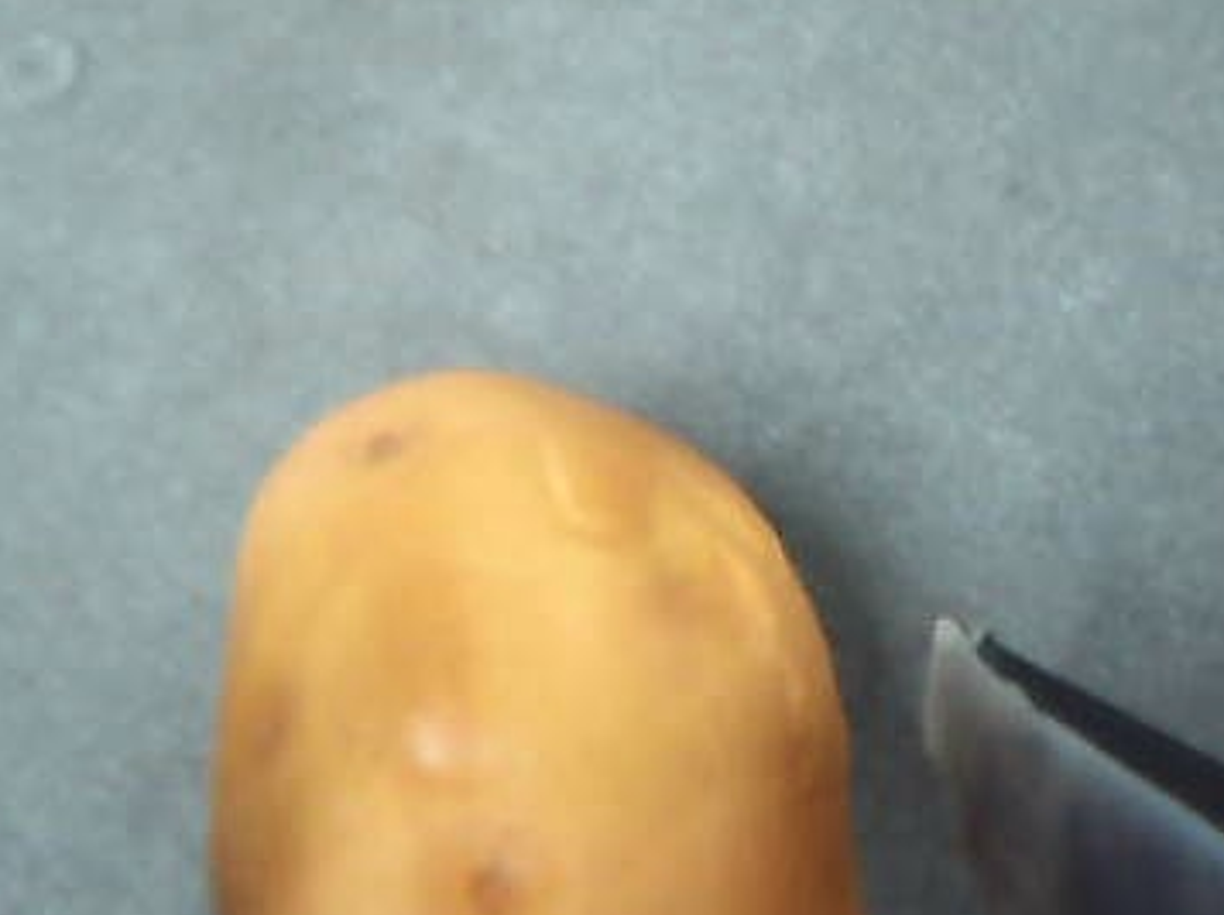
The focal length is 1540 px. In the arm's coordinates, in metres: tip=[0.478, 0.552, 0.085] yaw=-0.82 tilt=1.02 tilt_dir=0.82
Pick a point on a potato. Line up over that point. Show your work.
Potato: at (540, 793)
Going straight down, the gripper lands at: (427, 659)
Offset right in the image: about 0.009 m
Offset up in the image: about -0.015 m
Image right, in the arm's axes = (cos(yaw), sin(yaw)) = (cos(-0.82), sin(-0.82)) = (0.682, -0.731)
Image up, in the arm's axes = (-sin(yaw), cos(yaw)) = (0.731, 0.682)
Move = offset right * image right + offset up * image up = 0.009 * (0.682, -0.731) + (-0.015) * (0.731, 0.682) = (-0.005, -0.017) m
New position = tip + move = (0.478, 0.552) + (-0.005, -0.017) = (0.473, 0.535) m
Length of the move = sqrt((-0.005)^2 + (-0.017)^2) = 0.018 m
Already lined up (within 0.02 m)? 0.018 < 0.02, so yes
